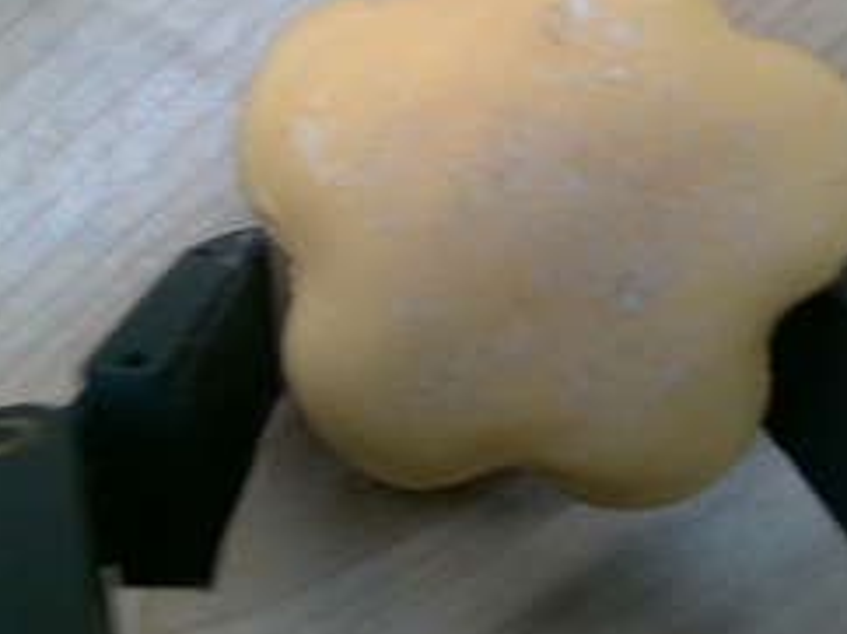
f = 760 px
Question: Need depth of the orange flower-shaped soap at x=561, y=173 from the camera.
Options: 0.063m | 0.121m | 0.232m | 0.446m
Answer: 0.063m

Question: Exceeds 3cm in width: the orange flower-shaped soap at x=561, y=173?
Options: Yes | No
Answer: Yes

